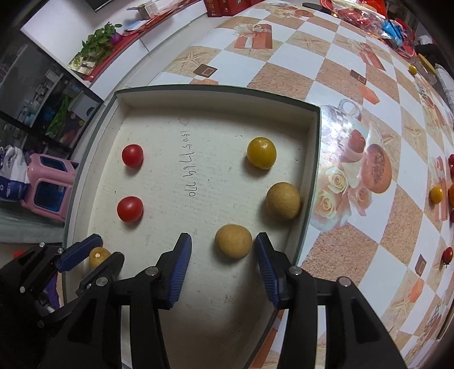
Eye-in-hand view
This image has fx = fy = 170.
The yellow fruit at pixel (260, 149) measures 0.9 in across.
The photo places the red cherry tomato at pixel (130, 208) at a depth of 5.2 in.
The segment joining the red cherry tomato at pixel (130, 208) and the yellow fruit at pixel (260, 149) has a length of 4.5 in.
